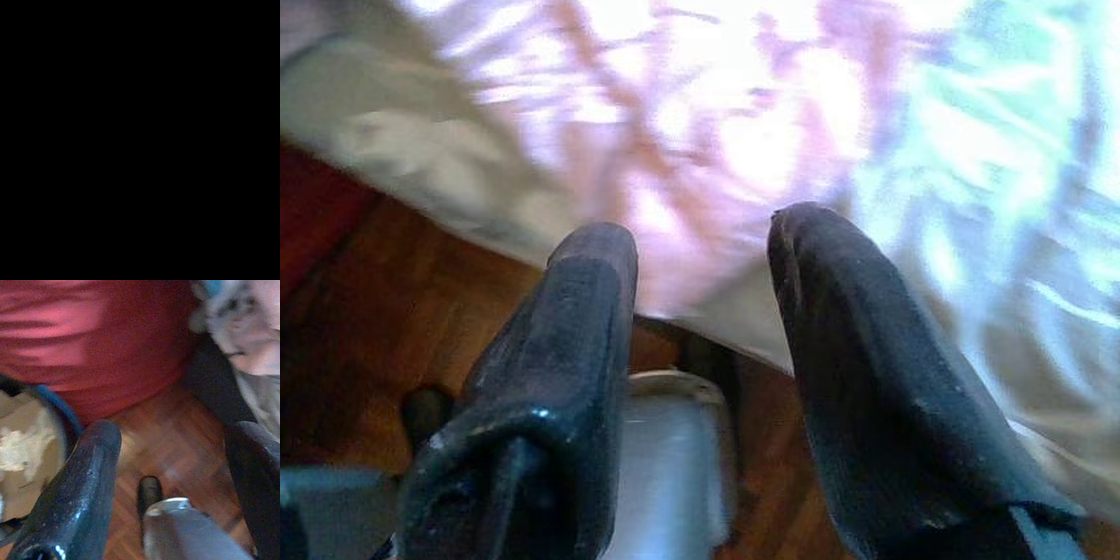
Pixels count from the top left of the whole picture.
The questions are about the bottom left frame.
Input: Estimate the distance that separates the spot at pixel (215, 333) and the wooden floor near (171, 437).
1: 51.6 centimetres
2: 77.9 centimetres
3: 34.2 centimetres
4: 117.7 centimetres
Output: 3
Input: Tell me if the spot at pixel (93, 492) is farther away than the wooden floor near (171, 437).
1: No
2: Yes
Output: 1
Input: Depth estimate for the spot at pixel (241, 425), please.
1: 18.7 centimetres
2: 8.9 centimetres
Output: 2
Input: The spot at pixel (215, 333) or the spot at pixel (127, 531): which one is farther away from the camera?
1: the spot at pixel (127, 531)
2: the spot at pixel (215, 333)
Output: 1
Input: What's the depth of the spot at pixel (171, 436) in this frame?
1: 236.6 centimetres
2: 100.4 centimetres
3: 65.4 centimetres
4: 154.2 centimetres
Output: 3
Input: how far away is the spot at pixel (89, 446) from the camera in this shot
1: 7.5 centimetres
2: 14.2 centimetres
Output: 1
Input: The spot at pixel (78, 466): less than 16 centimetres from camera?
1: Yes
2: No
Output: 1
